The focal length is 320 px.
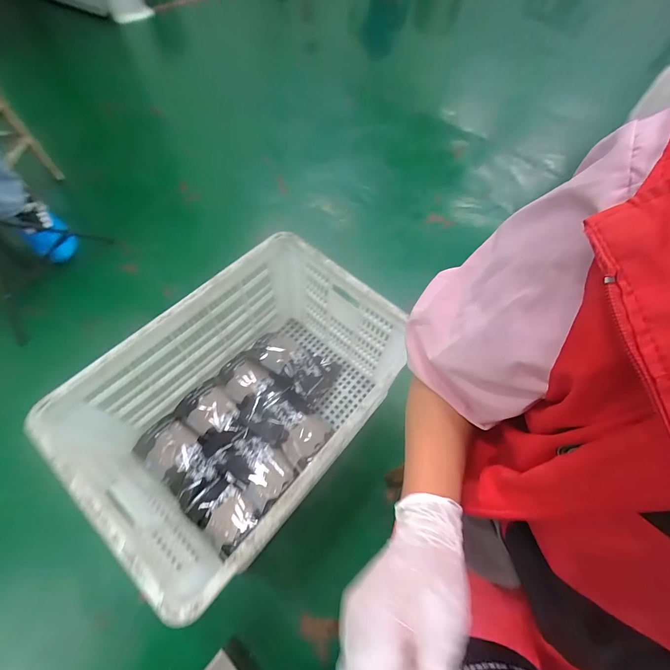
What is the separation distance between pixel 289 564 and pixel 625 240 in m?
0.847

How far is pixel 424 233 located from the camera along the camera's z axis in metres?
1.242

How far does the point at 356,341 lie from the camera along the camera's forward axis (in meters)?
0.878

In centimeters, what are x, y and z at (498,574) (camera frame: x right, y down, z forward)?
(16.2, 23.8, 32.0)

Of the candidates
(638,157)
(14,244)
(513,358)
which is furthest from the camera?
(14,244)

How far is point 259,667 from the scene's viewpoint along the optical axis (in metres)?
0.635

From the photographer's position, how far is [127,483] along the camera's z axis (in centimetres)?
61.7

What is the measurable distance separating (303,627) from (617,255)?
2.853 ft

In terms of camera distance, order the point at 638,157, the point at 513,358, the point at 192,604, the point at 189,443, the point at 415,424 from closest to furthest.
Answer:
the point at 638,157
the point at 513,358
the point at 415,424
the point at 192,604
the point at 189,443

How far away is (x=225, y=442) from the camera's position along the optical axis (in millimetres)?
824

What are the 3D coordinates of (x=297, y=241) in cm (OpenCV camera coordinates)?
(-8.8, -22.0, 75.3)

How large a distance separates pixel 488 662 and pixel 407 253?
1.209 m

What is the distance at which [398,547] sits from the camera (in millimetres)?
219

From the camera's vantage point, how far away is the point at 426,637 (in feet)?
0.585

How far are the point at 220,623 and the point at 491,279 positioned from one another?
83.0 cm

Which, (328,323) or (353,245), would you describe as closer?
(328,323)

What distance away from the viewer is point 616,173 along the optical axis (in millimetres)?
151

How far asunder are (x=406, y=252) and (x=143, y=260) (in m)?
1.003

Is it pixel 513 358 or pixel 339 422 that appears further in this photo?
pixel 339 422

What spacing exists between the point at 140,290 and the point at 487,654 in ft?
4.409

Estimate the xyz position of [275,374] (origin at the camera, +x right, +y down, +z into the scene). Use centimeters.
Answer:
(-17.2, 11.4, 92.1)

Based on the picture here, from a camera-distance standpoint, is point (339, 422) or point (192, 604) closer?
point (192, 604)

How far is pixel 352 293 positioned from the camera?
72.8 centimetres
